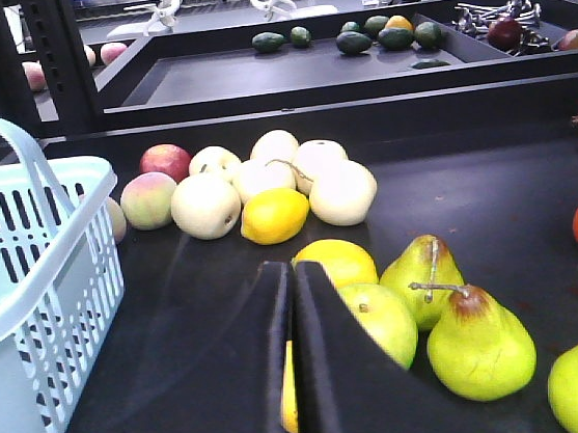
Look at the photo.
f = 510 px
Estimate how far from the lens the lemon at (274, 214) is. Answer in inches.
About 23.6 in.
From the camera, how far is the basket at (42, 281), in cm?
About 35.6 cm.
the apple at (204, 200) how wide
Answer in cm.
About 8.6 cm.
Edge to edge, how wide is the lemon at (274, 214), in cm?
About 7.9 cm.
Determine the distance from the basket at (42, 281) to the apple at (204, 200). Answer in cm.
About 27.8 cm.
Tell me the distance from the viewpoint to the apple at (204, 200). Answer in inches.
About 24.5 in.
